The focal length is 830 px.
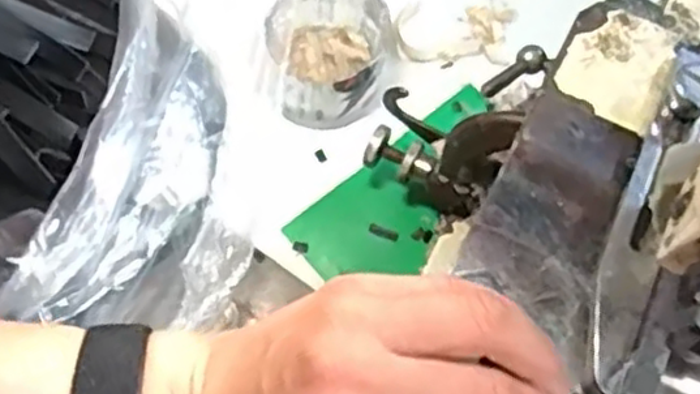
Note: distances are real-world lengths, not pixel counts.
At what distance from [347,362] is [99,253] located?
0.629 ft

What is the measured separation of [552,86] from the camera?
0.340 m

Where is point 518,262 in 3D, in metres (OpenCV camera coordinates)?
(0.060, 0.024, 0.305)

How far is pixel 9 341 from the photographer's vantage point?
0.267 meters

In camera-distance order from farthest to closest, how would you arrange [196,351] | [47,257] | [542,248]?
[47,257] > [542,248] > [196,351]

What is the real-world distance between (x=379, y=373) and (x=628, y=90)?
6.92 inches

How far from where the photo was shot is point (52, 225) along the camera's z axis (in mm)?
379

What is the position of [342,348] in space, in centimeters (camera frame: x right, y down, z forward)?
(-0.2, 4.2, 23.2)

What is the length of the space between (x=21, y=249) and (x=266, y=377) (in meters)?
0.181

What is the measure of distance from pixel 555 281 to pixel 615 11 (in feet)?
0.417

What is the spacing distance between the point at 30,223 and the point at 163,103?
0.304ft

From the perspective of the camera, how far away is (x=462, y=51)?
0.510m

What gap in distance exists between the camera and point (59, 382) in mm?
261

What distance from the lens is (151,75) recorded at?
1.389 feet

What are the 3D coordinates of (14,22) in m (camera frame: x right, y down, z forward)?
(-0.186, -0.097, 0.452)

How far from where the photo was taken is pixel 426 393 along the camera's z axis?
23.1 centimetres

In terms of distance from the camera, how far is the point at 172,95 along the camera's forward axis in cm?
43.0

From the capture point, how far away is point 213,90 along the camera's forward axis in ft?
1.465

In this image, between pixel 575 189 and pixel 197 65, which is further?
pixel 197 65

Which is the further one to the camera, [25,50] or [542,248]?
[25,50]

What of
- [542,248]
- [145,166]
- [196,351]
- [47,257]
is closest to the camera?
[196,351]

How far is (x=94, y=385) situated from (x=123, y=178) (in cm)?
15.7

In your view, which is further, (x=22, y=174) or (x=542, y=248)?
(x=22, y=174)
